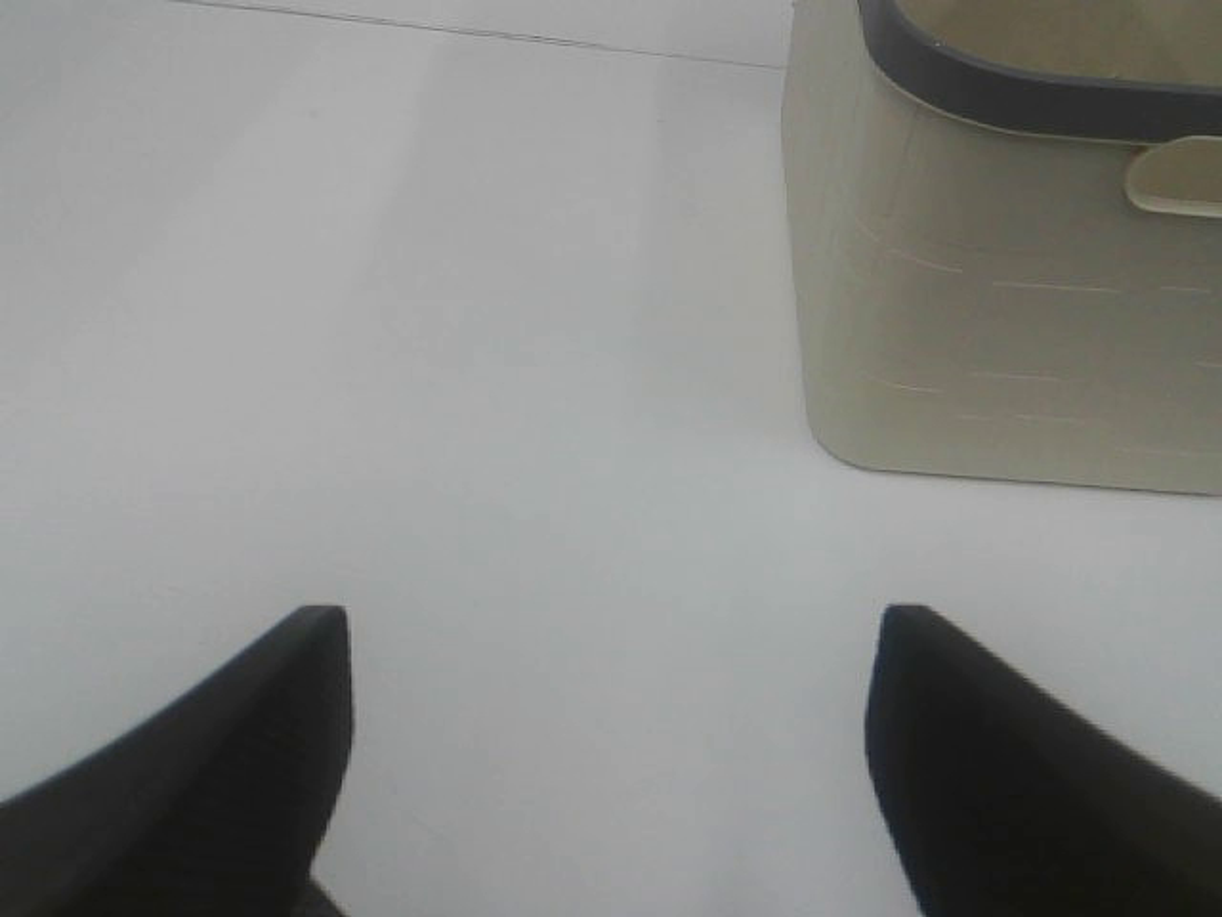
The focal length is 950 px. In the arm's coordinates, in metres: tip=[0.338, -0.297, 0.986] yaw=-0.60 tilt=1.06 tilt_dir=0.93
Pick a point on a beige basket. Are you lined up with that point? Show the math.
Beige basket: pixel (993, 287)
Where the gripper would land, going straight down: below the picture
Error right in the picture ≈ 0.145 m
Error up in the picture ≈ 0.197 m
Picture right, in the arm's axes = (cos(yaw), sin(yaw)) = (cos(-0.60), sin(-0.60)) = (0.825, -0.565)
Picture up, in the arm's axes = (-sin(yaw), cos(yaw)) = (0.565, 0.825)
Move = error right · picture right + error up · picture up = 0.145 · (0.825, -0.565) + 0.197 · (0.565, 0.825) = (0.231, 0.081) m
Goal = tip + move = (0.338, -0.297) + (0.231, 0.081) = (0.569, -0.216) m
Distance to move = √(0.231² + 0.081²) = 0.245 m
Lined up (within 0.02 m)? 0.245 ≥ 0.02, so no
